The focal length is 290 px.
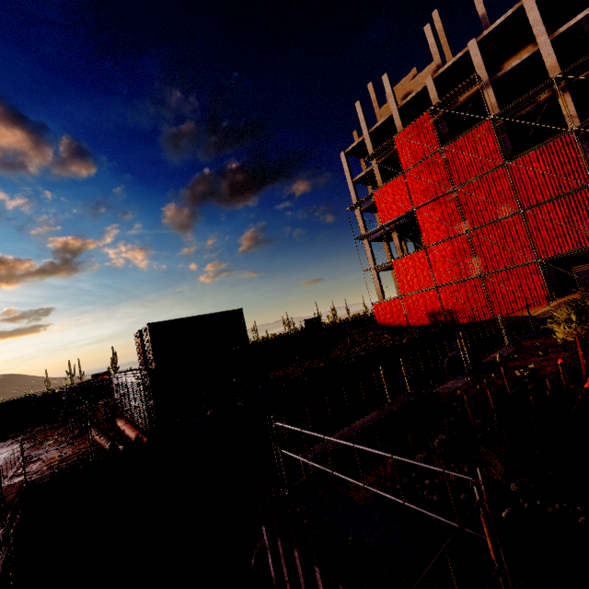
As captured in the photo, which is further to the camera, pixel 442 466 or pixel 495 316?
pixel 495 316

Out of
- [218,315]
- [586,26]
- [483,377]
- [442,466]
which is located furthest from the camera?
[586,26]

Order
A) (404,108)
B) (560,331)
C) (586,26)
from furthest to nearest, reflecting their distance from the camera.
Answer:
(404,108), (586,26), (560,331)

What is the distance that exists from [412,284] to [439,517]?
97.3 ft

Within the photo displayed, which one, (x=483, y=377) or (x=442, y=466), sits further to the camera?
(x=483, y=377)

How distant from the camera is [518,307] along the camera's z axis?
83.2 ft

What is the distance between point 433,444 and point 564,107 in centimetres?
2639

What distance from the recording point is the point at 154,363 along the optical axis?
55.3 ft

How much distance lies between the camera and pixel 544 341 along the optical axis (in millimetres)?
12586

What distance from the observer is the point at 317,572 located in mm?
4137

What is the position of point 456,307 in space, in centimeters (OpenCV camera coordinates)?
(1500, 123, 2720)

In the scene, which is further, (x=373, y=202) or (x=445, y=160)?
(x=373, y=202)

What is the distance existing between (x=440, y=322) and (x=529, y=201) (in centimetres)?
1231

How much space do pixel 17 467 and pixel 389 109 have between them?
45367mm

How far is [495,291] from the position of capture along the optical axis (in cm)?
2631

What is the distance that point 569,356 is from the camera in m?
9.80

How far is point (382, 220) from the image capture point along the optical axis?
3234 cm

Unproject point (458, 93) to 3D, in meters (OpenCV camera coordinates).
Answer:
(14.54, -17.80, 26.06)

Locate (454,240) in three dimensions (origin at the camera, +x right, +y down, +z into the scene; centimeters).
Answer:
(1450, -489, 2673)

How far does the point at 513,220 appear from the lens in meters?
25.0

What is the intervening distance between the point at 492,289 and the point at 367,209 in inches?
701

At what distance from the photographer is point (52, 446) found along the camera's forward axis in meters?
14.7

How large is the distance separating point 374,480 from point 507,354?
981 centimetres
